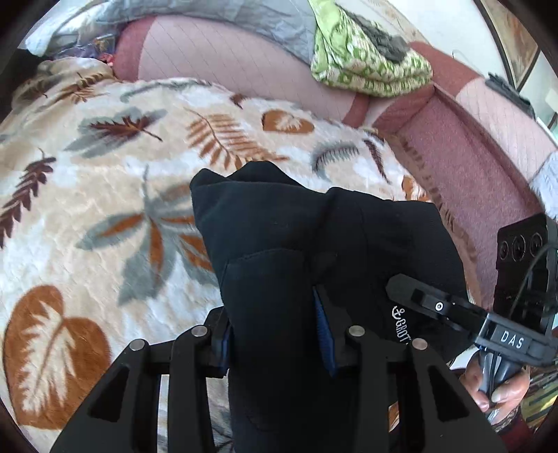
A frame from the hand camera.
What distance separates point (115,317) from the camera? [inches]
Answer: 4.7 inches
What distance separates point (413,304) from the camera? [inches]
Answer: 4.6 inches
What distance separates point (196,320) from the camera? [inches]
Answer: 5.9 inches
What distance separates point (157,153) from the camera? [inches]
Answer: 8.7 inches
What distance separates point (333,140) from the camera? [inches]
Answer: 17.8 inches
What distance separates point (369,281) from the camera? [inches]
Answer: 5.1 inches
